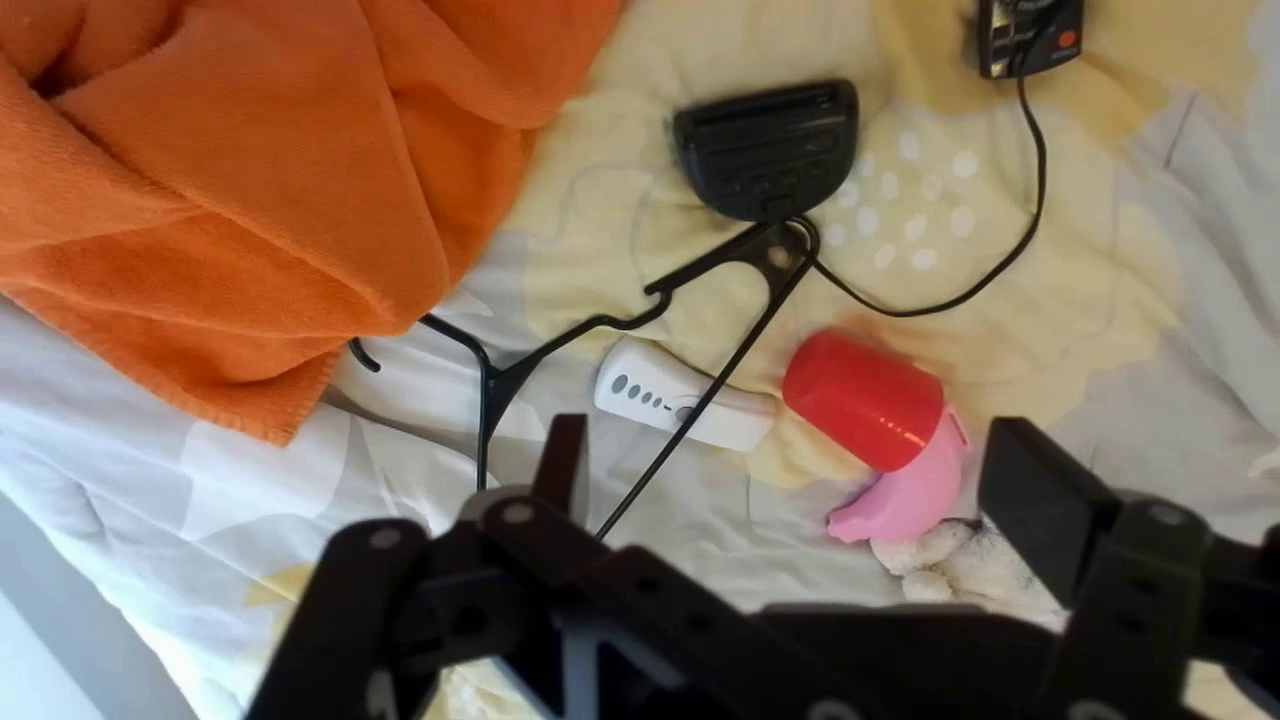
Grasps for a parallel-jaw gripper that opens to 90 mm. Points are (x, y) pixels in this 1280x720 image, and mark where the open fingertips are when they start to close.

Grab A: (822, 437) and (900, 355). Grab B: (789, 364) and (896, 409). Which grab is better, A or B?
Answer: A

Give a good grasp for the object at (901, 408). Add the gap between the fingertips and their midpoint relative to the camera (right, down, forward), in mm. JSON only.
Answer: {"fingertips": [[831, 447], [904, 358]], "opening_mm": 84, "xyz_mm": [149, 28, 494]}

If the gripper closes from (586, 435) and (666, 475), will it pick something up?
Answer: Yes

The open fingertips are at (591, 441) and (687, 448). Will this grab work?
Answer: Yes

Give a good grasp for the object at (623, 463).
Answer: [[596, 427], [670, 467]]

